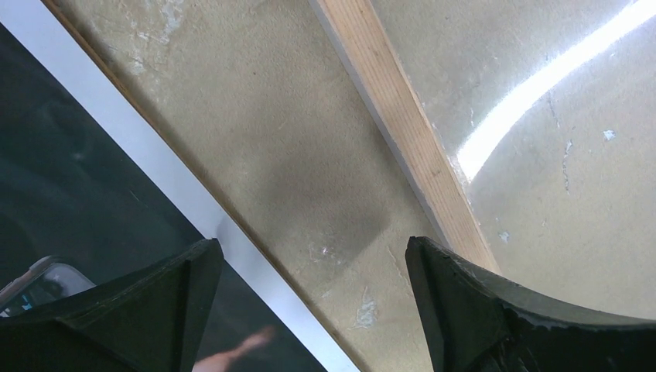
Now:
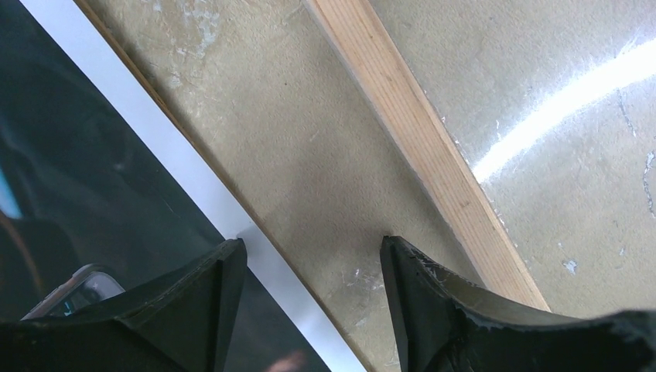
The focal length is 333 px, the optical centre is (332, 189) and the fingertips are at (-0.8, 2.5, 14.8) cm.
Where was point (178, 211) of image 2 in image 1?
[144, 200]
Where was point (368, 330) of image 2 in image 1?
[333, 300]
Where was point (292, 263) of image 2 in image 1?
[263, 243]
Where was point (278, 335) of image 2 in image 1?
[249, 314]
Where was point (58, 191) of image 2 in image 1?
[10, 182]
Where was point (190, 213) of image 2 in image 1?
[157, 201]
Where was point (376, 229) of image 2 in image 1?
[340, 210]
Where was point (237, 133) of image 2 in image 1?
[206, 121]
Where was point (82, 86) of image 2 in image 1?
[35, 70]
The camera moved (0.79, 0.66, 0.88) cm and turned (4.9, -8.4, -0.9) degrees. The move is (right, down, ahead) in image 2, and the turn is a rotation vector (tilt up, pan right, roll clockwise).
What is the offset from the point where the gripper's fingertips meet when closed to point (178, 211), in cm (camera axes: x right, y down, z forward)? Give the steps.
Same point in image 1: (144, 200)
Lens distortion: small
Corrected for the turn = (144, 200) rotated by (-4.9, 8.4, 0.9) degrees = (203, 225)
Disparity in x = 203 − 178 = 25 px
Pixels from centre = 203 − 332 = -129 px
Depth = (focal length × move right − pixels from centre × move ahead) / disparity = (333 × 0.79 − (-129) × 0.88) / 25 = (263.07 − (-113.52)) / 25 = 376.59 / 25 = 15.1 cm
Right of the camera = (x − centre x) × depth / focal length = (178 − 332) × 15.1 / 333 = -7.0 cm
Down from the camera = (y − centre y) × depth / focal length = (211 − 189) × 15.1 / 333 = 1.0 cm
Offset = (right, down, depth) − fingertips = (-7.0, 1.0, 15.1) − (-0.8, 2.5, 14.8) = (-6.2, -1.5, 0.3) cm
If I closed now, would that point be between the fingertips? no
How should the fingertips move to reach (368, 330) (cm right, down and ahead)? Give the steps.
Same point in image 1: (333, 300)
Lens distortion: small
Corrected for the turn = (333, 300) rotated by (-4.9, 8.4, 0.9) degrees = (381, 335)
Disparity in x = 381 − 368 = 13 px
Pixels from centre = 381 − 332 = 49 px
Depth = (focal length × move right − pixels from centre × move ahead) / disparity = (333 × 0.79 − 49 × 0.88) / 13 = (263.07 − 43.12) / 13 = 219.95 / 13 = 16.9 cm
Right of the camera = (x − centre x) × depth / focal length = (368 − 332) × 16.9 / 333 = 1.8 cm
Down from the camera = (y − centre y) × depth / focal length = (330 − 189) × 16.9 / 333 = 7.2 cm
Offset = (right, down, depth) − fingertips = (1.8, 7.2, 16.9) − (-0.8, 2.5, 14.8) = (2.6, 4.7, 2.1) cm
If I closed now, would that point be between the fingertips? no
